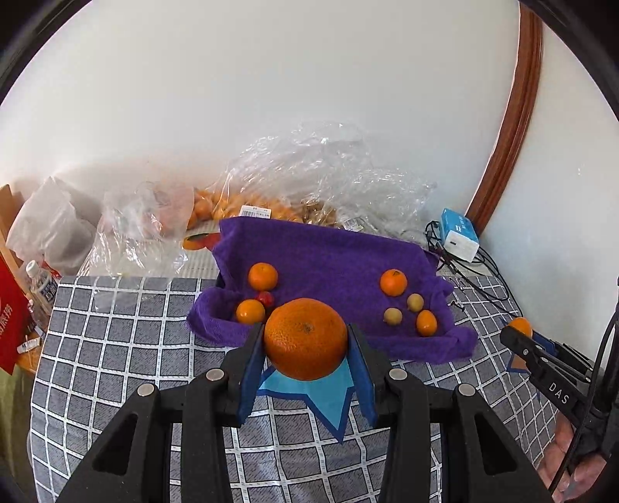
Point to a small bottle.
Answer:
(41,284)

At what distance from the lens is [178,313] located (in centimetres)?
26.4

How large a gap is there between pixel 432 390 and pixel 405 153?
20.84 inches

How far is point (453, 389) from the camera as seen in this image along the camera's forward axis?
24.5 centimetres

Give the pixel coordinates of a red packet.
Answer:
[10, 329]

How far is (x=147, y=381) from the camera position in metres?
0.196

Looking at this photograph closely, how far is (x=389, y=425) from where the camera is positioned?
0.063 meters

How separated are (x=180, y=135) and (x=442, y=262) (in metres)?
0.601

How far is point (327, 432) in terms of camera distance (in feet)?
0.654

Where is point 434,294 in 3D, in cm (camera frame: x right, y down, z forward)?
(20.2, 4.0, 33.3)

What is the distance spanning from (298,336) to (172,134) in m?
0.465

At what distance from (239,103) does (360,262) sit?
36.5 cm

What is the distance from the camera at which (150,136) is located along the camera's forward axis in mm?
345

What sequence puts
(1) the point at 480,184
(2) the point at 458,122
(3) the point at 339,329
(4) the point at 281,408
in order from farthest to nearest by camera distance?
(1) the point at 480,184, (2) the point at 458,122, (4) the point at 281,408, (3) the point at 339,329

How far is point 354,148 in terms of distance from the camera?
428 mm

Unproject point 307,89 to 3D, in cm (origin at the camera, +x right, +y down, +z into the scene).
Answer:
(0.4, -33.1, 34.9)

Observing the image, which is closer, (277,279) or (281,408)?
(281,408)

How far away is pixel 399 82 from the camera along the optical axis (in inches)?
13.62

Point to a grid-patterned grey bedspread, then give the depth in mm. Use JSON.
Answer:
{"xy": [116, 348], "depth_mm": 207}

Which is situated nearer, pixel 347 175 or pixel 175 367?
pixel 175 367
